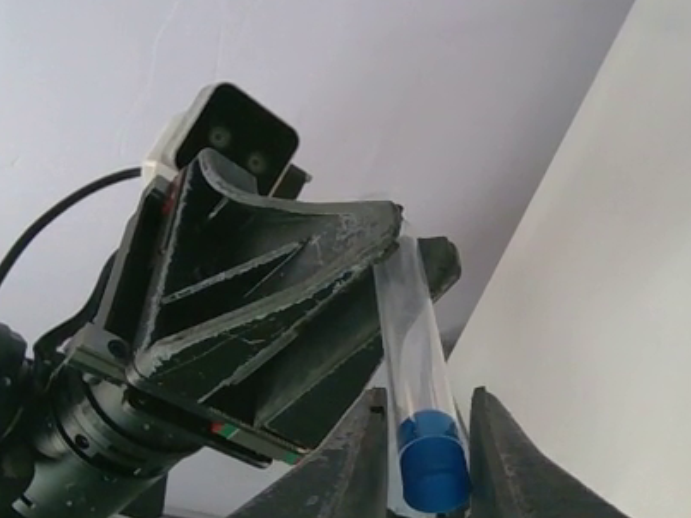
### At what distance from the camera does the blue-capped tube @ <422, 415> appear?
13.4 centimeters

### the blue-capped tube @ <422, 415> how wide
1.2 centimeters

